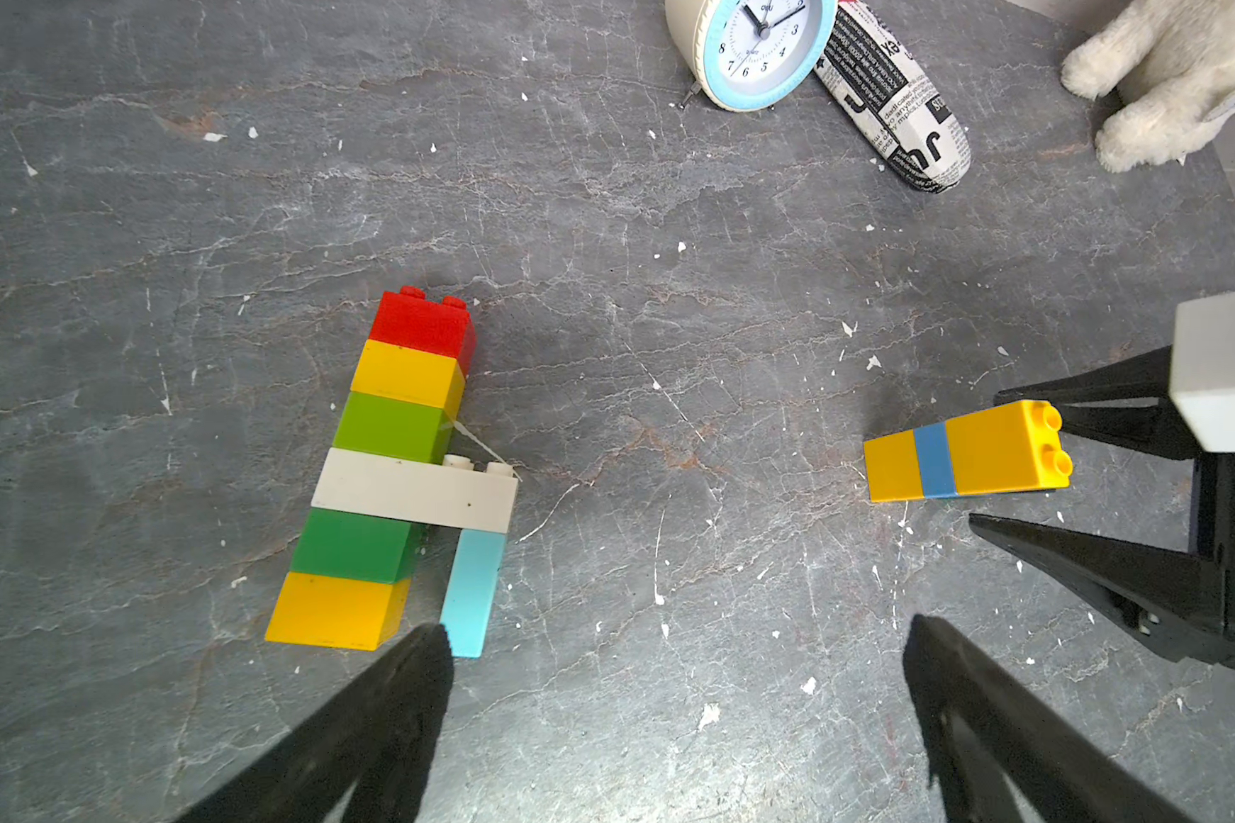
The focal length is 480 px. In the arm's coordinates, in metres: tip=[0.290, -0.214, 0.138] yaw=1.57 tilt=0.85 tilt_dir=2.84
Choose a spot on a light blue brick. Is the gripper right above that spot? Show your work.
Light blue brick: at (472, 590)
Where the gripper would land: (587, 605)
Offset right in the picture ≈ -0.045 m
Offset up in the picture ≈ 0.008 m
Picture right, in the arm's axes = (cos(yaw), sin(yaw)) = (cos(1.57), sin(1.57)) = (0.001, 1.000)
Picture up, in the arm's axes = (-sin(yaw), cos(yaw)) = (-1.000, 0.001)
Move = offset right · picture right + offset up · picture up = -0.045 · (0.001, 1.000) + 0.008 · (-1.000, 0.001) = (-0.008, -0.045) m
New position = tip + move = (0.290, -0.214) + (-0.008, -0.045) = (0.282, -0.259) m
Distance to move = √((-0.008)² + (-0.045)²) = 0.046 m
Lined up (within 0.02 m)? 0.046 ≥ 0.02, so no
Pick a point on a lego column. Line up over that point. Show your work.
Lego column: at (398, 486)
Where the gripper would land: (587, 605)
Offset right in the picture ≈ -0.073 m
Offset up in the picture ≈ 0.040 m
Picture right, in the arm's axes = (cos(yaw), sin(yaw)) = (cos(1.57), sin(1.57)) = (0.001, 1.000)
Picture up, in the arm's axes = (-sin(yaw), cos(yaw)) = (-1.000, 0.001)
Move = offset right · picture right + offset up · picture up = -0.073 · (0.001, 1.000) + 0.040 · (-1.000, 0.001) = (-0.040, -0.073) m
New position = tip + move = (0.290, -0.214) + (-0.040, -0.073) = (0.250, -0.287) m
Distance to move = √((-0.040)² + (-0.073)²) = 0.083 m
Lined up to begin with (within 0.02 m)? 0.083 ≥ 0.02, so no
